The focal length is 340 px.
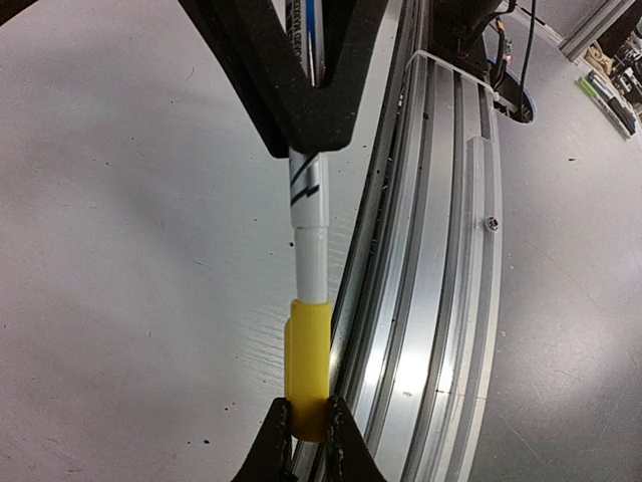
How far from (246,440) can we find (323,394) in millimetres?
101

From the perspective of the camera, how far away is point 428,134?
25.0cm

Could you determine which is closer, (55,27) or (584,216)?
(55,27)

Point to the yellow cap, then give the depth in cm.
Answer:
(309,367), 8.5 cm

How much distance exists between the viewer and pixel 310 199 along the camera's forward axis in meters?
0.084

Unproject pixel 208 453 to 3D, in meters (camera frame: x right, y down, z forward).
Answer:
(-0.055, 0.114, 0.148)

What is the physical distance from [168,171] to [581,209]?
0.372m

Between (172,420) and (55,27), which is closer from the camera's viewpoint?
(172,420)

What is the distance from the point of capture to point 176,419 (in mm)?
151

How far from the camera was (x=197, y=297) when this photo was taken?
0.176 metres

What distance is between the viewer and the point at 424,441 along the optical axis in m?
0.165

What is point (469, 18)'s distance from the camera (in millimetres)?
302

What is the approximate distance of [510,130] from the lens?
0.929 ft

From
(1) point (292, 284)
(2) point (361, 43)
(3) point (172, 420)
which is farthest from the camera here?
(1) point (292, 284)

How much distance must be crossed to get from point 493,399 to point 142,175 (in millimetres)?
264

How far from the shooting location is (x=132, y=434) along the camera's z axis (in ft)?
0.463

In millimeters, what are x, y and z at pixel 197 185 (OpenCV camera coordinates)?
(-70, -30, 199)

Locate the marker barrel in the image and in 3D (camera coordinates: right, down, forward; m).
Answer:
(309,252), at (-0.001, 0.004, 0.087)

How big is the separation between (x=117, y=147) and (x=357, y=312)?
0.185 m
